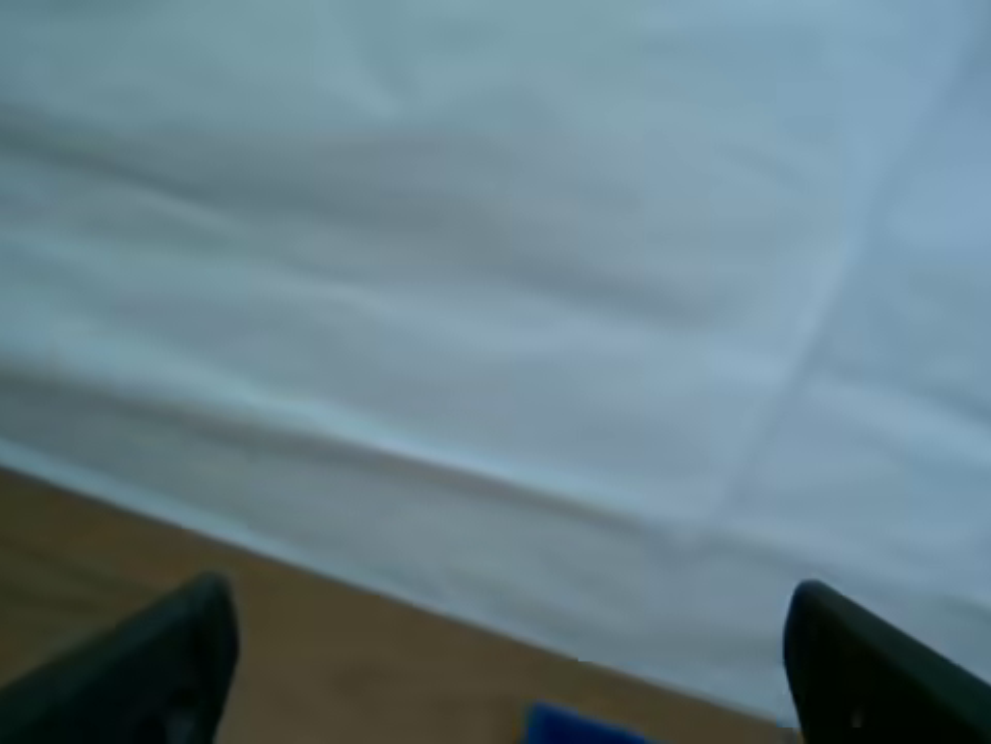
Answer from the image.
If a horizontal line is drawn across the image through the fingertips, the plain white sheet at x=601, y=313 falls above it.
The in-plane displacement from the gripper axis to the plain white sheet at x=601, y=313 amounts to 5.3 centimeters right and 11.3 centimeters down.
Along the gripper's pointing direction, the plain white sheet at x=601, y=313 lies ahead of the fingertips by 41.0 centimeters.
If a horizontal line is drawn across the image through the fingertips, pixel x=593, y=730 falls below it.
